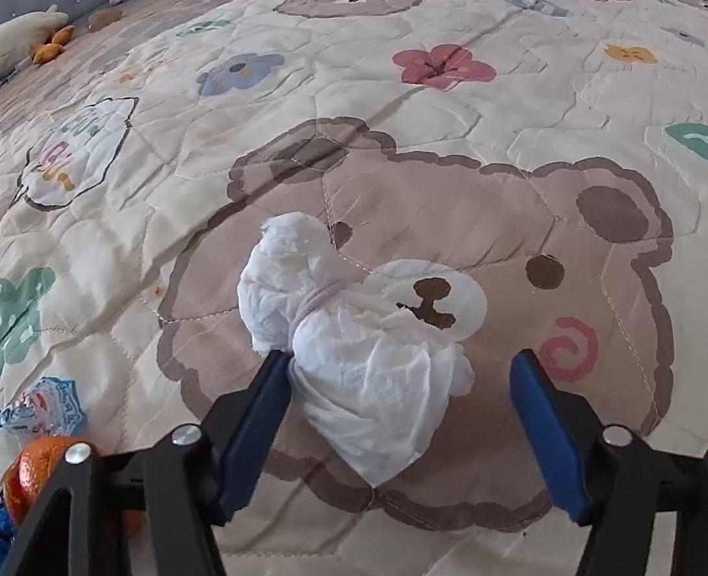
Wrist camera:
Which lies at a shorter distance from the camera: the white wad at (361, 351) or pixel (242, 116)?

white wad at (361, 351)

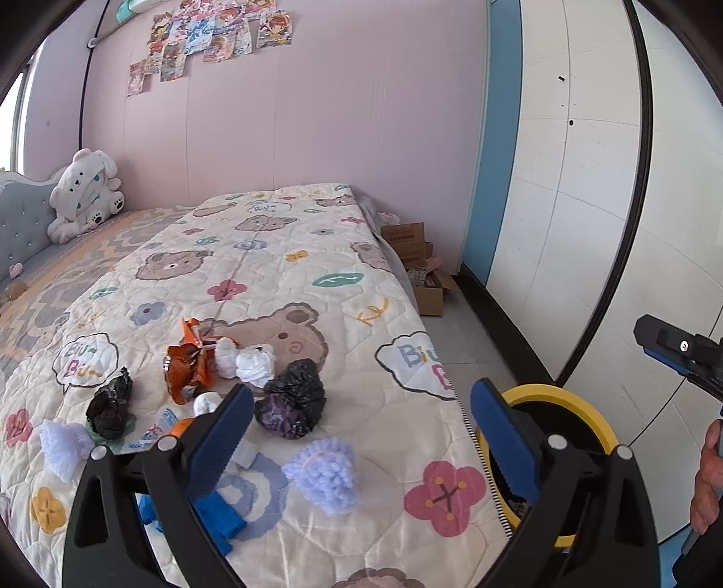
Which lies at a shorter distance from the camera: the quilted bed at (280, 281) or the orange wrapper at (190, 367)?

orange wrapper

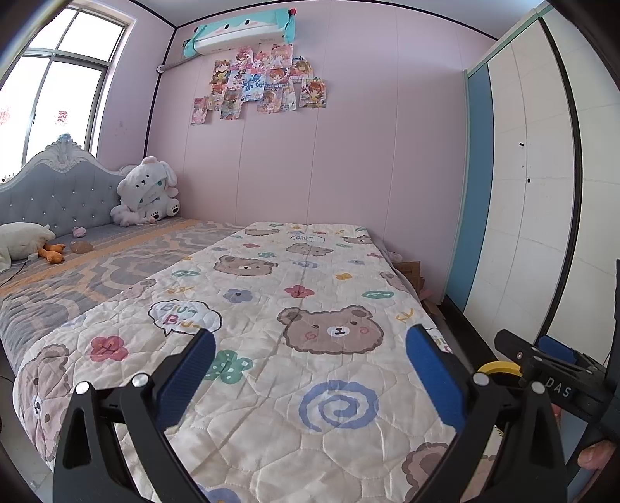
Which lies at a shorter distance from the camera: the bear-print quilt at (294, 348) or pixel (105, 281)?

bear-print quilt at (294, 348)

